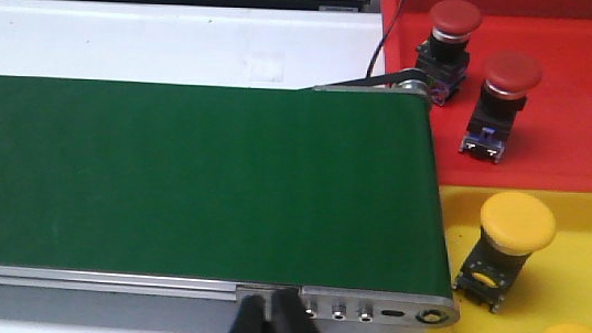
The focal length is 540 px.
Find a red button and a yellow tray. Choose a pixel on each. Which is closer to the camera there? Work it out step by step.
Red button: pixel (456, 18), depth ≈ 39.8 cm
Yellow tray: pixel (569, 282), depth ≈ 34.9 cm
Compare the depths: 34.9 < 39.8
Answer: yellow tray
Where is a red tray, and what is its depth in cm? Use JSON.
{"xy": [559, 19], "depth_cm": 51.6}
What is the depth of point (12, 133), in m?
0.353
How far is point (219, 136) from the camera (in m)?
0.346
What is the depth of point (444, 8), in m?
0.406
